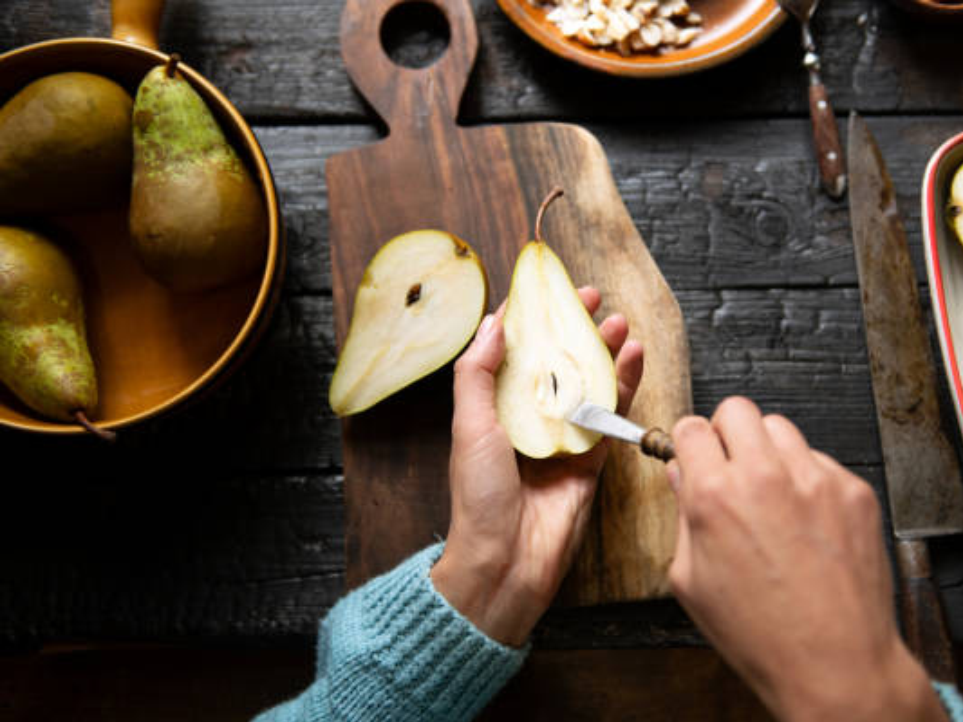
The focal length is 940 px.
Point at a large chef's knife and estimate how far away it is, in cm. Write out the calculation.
Location: (904, 401)
Edge pixels: (855, 114), (942, 677)
Size in pixels = √((942 − 855)² + (677 − 114)²) = 570 px
Real size ≈ 28.9 cm
Distance from the camera = focal length × real size / size in pixels = 940 × 28.9 / 570 = 47.7 cm
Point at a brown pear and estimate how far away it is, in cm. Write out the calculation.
Location: (190, 192)
Edge pixels: (158, 67), (215, 286)
Size in pixels = √((215 − 158)² + (286 − 67)²) = 226 px
Real size ≈ 10.2 cm
Distance from the camera = focal length × real size / size in pixels = 940 × 10.2 / 226 = 42.4 cm
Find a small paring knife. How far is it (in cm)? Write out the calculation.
Location: (624, 430)
Edge pixels: (575, 410), (674, 452)
Size in pixels = √((674 − 575)² + (452 − 410)²) = 108 px
Real size ≈ 4.6 cm
Distance from the camera = focal length × real size / size in pixels = 940 × 4.6 / 108 = 40.0 cm
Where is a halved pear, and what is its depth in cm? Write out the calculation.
Location: (550, 356)
Edge pixels: (542, 203), (555, 453)
Size in pixels = √((555 − 542)² + (453 − 203)²) = 250 px
Real size ≈ 11.8 cm
Distance from the camera = focal length × real size / size in pixels = 940 × 11.8 / 250 = 44.4 cm
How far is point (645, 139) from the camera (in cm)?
52.5
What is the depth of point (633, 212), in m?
0.520
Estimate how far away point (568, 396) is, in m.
0.434
